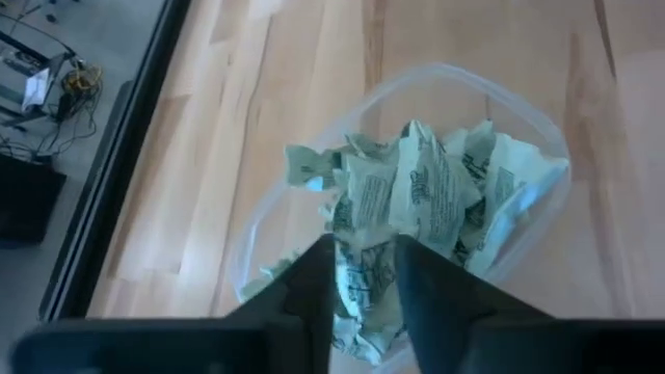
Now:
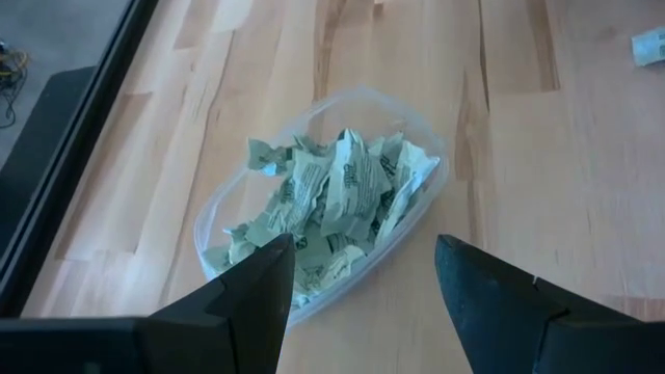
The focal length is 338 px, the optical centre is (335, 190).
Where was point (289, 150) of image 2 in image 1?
[337, 154]
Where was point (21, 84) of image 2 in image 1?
[98, 96]
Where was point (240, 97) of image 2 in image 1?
[281, 89]
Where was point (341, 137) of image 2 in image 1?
[405, 134]
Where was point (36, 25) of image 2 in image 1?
[107, 39]
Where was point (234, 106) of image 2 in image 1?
[275, 101]
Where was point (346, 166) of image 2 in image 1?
[413, 174]
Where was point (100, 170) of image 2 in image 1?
[144, 181]
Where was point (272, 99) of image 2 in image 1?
[318, 88]
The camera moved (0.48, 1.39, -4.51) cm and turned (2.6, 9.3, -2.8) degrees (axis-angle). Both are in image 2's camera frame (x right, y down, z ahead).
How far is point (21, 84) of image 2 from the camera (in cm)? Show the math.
Match in image 1: (98, 96)
Lens distortion: small
Corrected for the turn = (98, 96) rotated by (-2.6, -9.3, 2.8) degrees = (14, 86)
Parallax in x = 14 − 21 = -7 px, too small to triangulate
Estimated depth ≈ 208.5 cm
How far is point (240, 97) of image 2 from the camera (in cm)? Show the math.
Match in image 1: (281, 89)
Lens distortion: small
Corrected for the turn = (281, 89) rotated by (-2.6, -9.3, 2.8) degrees = (229, 98)
Parallax in x = 229 − 240 = -11 px
Pixels from centre = 229 − 335 = -106 px
Depth = (focal length × move right − pixels from centre × move ahead) / parallax = (338 × 0.48 − (-106) × (-4.51)) / (-11) = (162.24 − 478.06) / (-11) = -315.82 / (-11) = 28.7 cm
